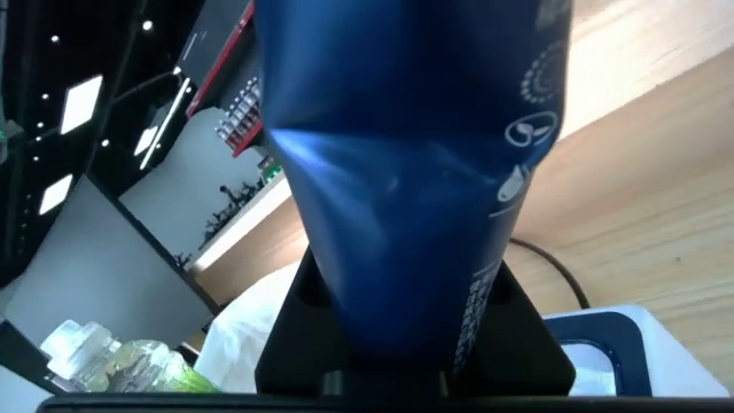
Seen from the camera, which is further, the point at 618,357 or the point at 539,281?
the point at 539,281

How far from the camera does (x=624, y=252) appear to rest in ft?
0.845

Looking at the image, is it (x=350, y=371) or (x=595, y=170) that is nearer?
(x=350, y=371)

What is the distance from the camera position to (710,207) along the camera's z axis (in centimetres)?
23.3

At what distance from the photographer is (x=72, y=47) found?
284.1 cm

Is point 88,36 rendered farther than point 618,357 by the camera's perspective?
Yes

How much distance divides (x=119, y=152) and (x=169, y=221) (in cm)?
91.7

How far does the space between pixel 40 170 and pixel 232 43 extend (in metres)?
2.621

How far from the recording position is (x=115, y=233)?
1.889 feet

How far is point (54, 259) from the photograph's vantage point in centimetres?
63.0

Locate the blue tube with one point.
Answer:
[414, 207]

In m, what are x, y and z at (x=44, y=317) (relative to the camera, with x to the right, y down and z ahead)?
(-0.598, 0.206, 0.703)

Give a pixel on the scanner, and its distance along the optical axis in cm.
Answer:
(602, 343), 15.2 cm

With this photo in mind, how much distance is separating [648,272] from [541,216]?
4.69 inches

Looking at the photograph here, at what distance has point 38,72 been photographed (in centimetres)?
272.4

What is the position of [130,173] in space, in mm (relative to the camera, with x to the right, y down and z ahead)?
(-2610, -363, 4184)

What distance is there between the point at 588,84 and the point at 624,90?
0.031 meters

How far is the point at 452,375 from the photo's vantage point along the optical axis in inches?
2.81

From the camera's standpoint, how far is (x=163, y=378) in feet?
1.032
